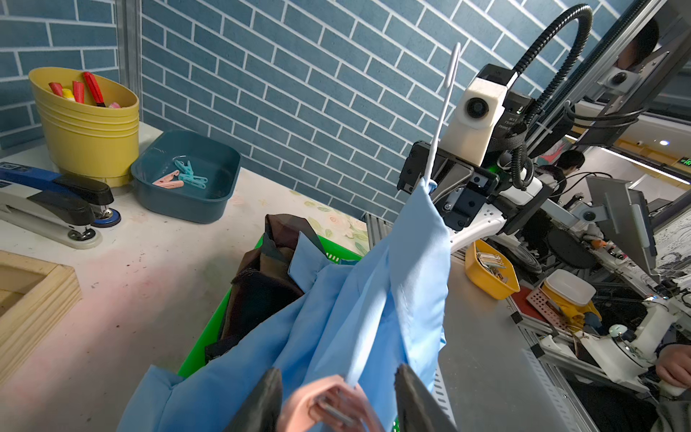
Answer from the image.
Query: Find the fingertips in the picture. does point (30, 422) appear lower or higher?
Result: Point (30, 422) is lower in the picture.
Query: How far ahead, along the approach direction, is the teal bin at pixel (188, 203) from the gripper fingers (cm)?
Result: Roughly 34.6 cm ahead of the tips.
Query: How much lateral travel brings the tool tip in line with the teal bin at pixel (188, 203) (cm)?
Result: My estimate is 26.7 cm to the left.
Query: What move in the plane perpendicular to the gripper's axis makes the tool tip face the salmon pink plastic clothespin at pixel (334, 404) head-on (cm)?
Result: You'd go 0.1 cm to the left and 0.7 cm down.
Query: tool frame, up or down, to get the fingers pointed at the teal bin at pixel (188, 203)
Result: For pointing at the teal bin at pixel (188, 203), the required vertical shift in the gripper's own frame is down.
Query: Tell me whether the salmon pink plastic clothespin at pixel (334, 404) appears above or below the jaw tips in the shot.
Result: The salmon pink plastic clothespin at pixel (334, 404) appears below the jaw tips in the shot.
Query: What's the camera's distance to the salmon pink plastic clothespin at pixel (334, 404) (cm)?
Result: Approximately 9.1 cm.
